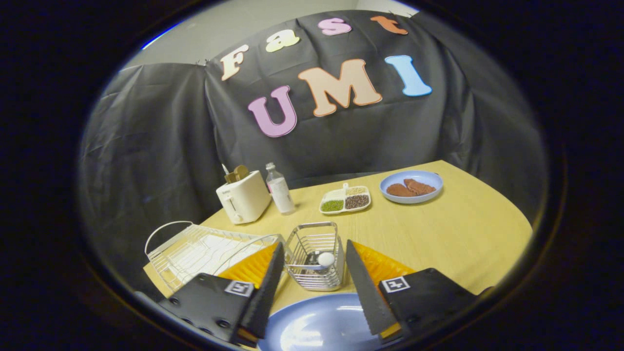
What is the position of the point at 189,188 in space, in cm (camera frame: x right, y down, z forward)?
(-76.3, 4.7, 76.1)

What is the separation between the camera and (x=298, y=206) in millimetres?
587

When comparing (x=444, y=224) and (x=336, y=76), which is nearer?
(x=444, y=224)

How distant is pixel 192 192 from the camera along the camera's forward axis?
773mm

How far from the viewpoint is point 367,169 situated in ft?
2.689

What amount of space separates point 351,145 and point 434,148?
17.94 inches

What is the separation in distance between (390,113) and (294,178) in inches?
27.14

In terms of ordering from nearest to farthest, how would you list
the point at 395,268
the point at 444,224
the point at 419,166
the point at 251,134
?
1. the point at 395,268
2. the point at 444,224
3. the point at 419,166
4. the point at 251,134

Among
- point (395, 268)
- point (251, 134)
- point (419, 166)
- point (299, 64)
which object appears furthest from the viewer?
point (251, 134)

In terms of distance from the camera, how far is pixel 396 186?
0.470 meters

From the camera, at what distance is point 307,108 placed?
786mm

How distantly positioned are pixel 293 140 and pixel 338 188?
43.9 cm

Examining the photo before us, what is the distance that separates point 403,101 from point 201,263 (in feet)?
3.702

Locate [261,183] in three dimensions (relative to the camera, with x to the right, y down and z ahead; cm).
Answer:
(-22.8, 0.9, 66.5)

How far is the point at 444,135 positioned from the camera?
595 mm

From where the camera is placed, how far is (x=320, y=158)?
0.870 m

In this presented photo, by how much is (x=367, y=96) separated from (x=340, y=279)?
856 mm

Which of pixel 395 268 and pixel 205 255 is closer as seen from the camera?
pixel 395 268

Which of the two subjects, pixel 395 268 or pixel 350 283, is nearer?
pixel 395 268

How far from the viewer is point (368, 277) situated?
0.078 m

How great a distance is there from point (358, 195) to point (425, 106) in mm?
665

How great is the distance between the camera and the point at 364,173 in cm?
83.3

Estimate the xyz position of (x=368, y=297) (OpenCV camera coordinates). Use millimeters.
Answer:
(32, 79, 66)
